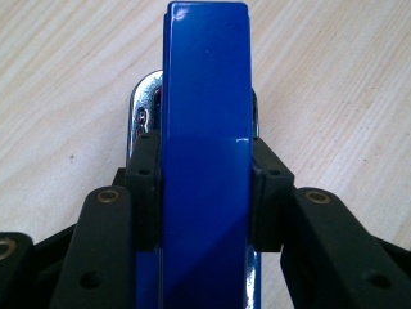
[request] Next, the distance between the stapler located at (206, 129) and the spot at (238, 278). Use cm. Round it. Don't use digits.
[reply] Four centimetres.
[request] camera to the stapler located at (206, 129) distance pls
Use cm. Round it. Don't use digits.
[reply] Eight centimetres.
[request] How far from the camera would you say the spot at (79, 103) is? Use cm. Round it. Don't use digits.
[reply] Thirteen centimetres.
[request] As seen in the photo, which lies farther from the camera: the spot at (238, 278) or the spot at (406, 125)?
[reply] The spot at (406, 125).
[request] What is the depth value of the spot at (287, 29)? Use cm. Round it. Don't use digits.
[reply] Fifteen centimetres.
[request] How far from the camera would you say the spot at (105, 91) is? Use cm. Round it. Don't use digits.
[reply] Thirteen centimetres.
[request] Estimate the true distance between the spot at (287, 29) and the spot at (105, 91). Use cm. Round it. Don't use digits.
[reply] Ten centimetres.
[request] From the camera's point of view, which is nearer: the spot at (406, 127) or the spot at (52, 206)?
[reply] The spot at (52, 206).
